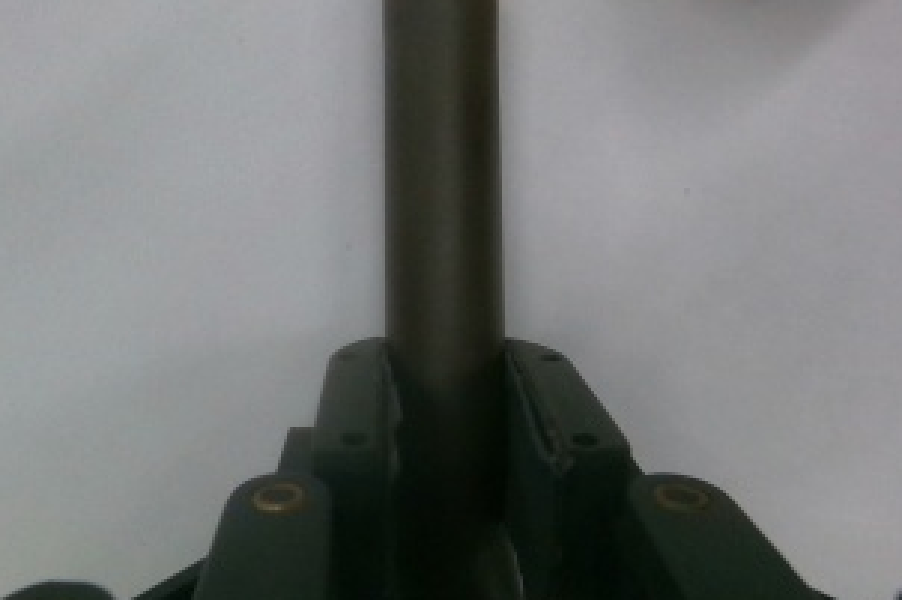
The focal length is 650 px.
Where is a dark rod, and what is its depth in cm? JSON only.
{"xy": [446, 332], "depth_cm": 8.5}
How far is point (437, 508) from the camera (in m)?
0.086
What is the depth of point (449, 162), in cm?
8.5
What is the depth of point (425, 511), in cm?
8.6
